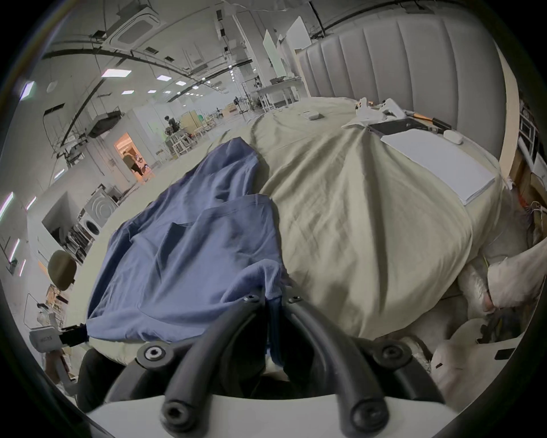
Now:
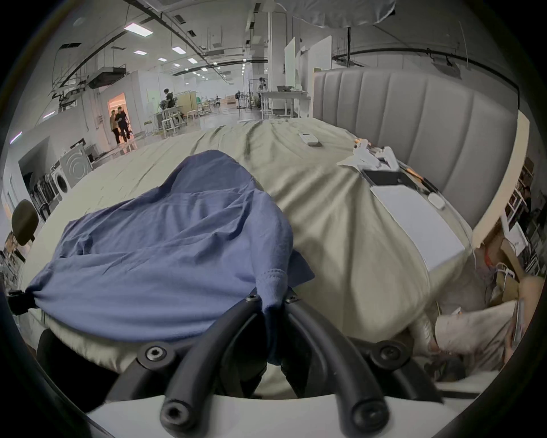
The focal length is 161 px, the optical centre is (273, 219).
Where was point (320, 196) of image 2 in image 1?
[331, 158]
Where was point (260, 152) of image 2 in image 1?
[265, 139]
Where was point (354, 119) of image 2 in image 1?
[348, 85]
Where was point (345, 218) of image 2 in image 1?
[360, 170]
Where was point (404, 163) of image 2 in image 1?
[410, 111]
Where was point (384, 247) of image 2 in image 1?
[409, 188]
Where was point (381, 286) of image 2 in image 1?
[416, 227]
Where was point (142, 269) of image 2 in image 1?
[169, 265]
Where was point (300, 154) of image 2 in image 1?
[304, 130]
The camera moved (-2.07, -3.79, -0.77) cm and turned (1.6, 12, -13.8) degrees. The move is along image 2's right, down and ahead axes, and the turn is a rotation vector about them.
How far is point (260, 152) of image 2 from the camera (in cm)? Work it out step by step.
Match in image 1: (265, 139)
Lens distortion: too large to triangulate
Estimated depth ≈ 45.2 cm
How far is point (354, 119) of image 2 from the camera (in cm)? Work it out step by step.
Match in image 1: (348, 85)
Lens distortion: too large to triangulate
Estimated depth ≈ 59.7 cm
